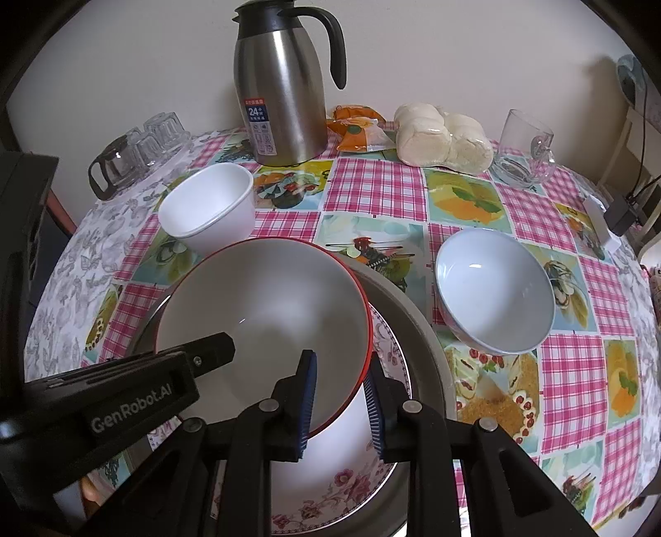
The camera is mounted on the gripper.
> Judging from the image, how far is pixel (451, 184) from pixel (354, 177)?
1: 13.4 cm 2: 25.0 cm
1: 13.4 cm
> I'm wondering how far pixel (400, 364) is from pixel (213, 207).
1: 78.4 cm 2: 47.8 cm 3: 29.1 cm
3: 29.1 cm
> What's the z-distance of pixel (186, 203) from the camera?
1: 25.9 cm 2: 13.4 cm
1: 25.9 cm
> In terms of depth, which comes first from the camera: pixel (260, 246) or pixel (213, 207)?
1: pixel (260, 246) 2: pixel (213, 207)
1: pixel (260, 246)
> Seen from the camera, which is farther off, pixel (310, 450) or pixel (451, 184)?
1: pixel (310, 450) 2: pixel (451, 184)
2: pixel (451, 184)
